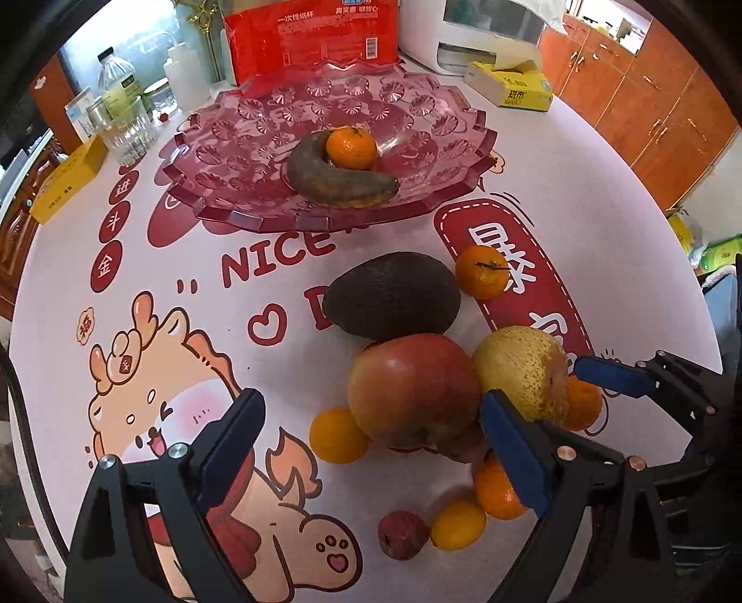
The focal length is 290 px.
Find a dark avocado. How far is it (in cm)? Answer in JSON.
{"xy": [393, 294], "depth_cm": 15.1}
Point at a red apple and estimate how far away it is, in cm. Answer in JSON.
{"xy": [413, 388], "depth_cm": 11.9}
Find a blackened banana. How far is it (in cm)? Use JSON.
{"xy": [333, 180], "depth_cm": 18.4}
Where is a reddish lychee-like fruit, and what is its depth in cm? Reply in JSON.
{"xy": [403, 534], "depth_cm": 12.2}
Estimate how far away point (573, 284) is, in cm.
21.4
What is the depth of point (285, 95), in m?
0.24
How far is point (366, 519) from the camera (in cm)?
14.6
